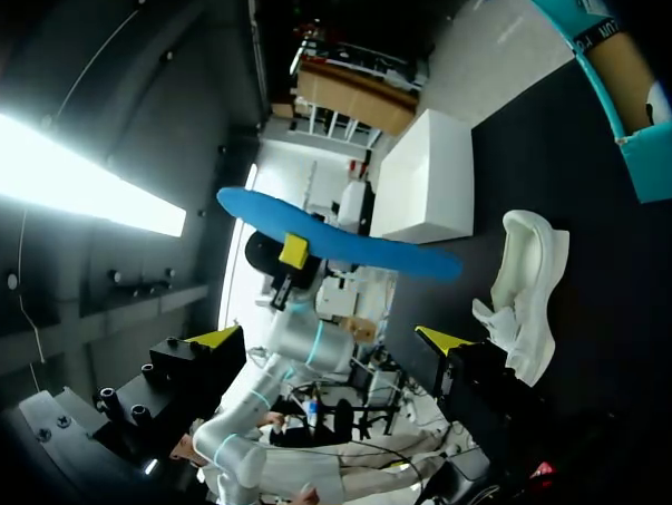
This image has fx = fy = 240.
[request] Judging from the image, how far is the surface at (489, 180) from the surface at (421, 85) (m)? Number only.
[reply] 3.17
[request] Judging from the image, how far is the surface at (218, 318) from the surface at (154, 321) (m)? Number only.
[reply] 1.68
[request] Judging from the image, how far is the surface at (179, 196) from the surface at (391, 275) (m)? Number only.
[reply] 3.59
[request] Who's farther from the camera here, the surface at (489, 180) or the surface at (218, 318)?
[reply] surface at (218, 318)
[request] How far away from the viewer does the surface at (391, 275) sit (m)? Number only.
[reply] 2.80
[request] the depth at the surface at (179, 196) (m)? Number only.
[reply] 3.32
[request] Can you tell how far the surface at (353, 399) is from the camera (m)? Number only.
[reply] 2.08
